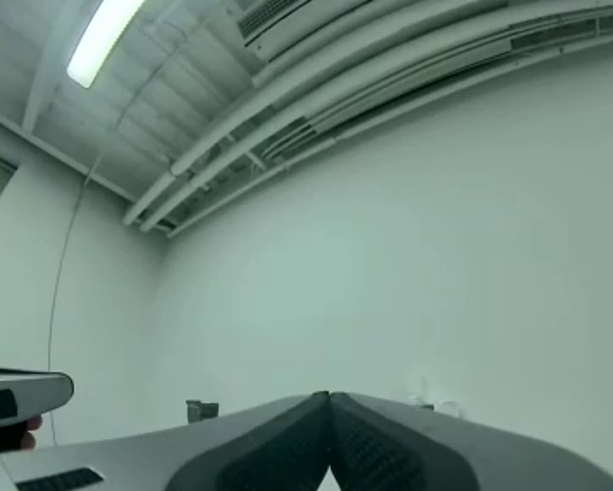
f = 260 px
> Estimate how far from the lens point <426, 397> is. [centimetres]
Somewhere near 77.7 centimetres.
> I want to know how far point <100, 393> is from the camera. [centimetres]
Approximately 171.6 centimetres.
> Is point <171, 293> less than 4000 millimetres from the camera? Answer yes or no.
Yes
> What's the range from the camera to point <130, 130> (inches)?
The camera is 79.5 inches from point <130, 130>.
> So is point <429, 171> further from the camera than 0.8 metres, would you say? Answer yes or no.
Yes
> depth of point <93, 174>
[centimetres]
Approximately 216.4 centimetres.
